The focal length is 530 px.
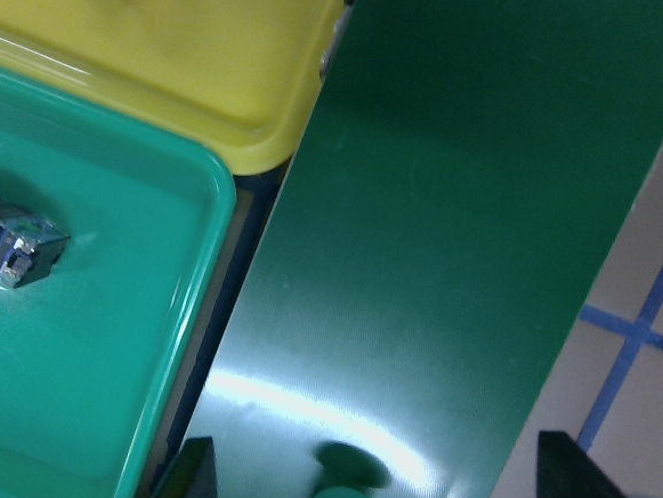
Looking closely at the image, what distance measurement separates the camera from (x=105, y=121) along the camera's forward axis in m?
0.274

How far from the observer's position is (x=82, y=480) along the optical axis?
339mm

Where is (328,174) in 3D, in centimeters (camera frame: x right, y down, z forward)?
(-0.2, -3.4, 24.0)

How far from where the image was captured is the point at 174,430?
0.336 m

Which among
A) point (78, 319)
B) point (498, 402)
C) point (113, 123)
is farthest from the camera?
point (78, 319)

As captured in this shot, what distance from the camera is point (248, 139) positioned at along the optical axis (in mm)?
289

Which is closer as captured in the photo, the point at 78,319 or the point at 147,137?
the point at 147,137

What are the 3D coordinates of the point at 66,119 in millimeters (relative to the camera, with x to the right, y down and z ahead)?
(-142, -70, 286)

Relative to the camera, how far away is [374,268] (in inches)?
9.65

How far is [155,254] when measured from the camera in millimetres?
314

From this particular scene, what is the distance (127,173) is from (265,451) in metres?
0.172

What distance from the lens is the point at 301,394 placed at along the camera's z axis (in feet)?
0.838

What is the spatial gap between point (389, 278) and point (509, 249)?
5.5 cm

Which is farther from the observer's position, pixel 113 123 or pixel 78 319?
pixel 78 319

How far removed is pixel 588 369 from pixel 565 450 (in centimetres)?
21.5

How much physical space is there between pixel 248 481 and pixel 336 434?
51mm

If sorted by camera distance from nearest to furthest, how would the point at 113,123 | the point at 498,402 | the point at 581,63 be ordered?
1. the point at 581,63
2. the point at 498,402
3. the point at 113,123

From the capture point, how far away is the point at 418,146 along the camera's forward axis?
0.776ft

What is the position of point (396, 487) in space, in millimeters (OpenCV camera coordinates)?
(32, 116, 258)

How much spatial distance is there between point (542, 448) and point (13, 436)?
1.091 ft

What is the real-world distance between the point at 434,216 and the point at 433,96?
0.172ft

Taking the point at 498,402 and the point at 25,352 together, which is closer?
the point at 498,402

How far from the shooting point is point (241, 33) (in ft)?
0.976
